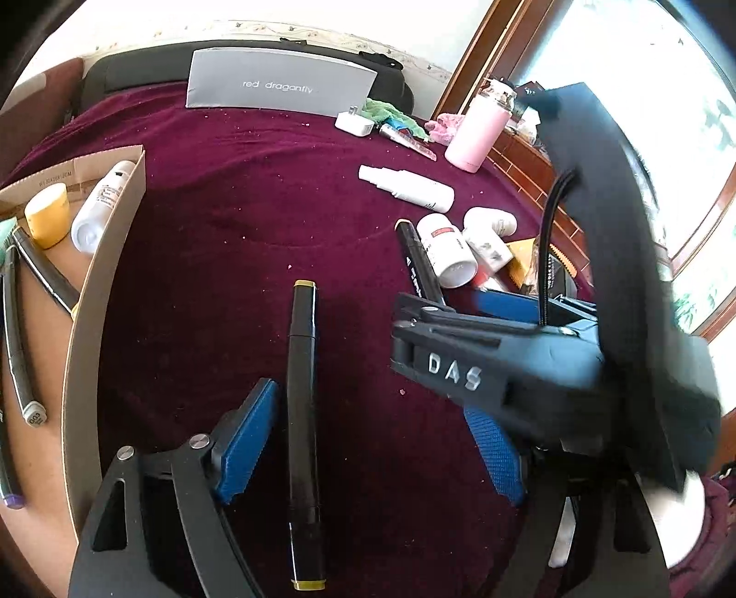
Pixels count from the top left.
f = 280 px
Question: How much further away from here is the point at (227, 356) than the point at (323, 536)? (in meters)
Answer: 0.04

Question: Okay, the yellow-capped marker @ (302, 423) versus the point at (250, 319): which one's closer to the camera?
Answer: yellow-capped marker @ (302, 423)

Question: What distance is the point at (260, 531) from the camera at? (in meters)
Answer: 0.08

Question: the depth at the point at (433, 187)? (in meters)
Answer: 0.25

Question: what is distance of the point at (389, 181) to the camera
(in meters)
Answer: 0.24

Question: Give the depth of the point at (399, 464) relative to the camera. (in meters)
Answer: 0.11

Question: Compute the norm of the vector from the point at (260, 531) to the yellow-capped marker @ (302, 423). (in meters)
Answer: 0.05

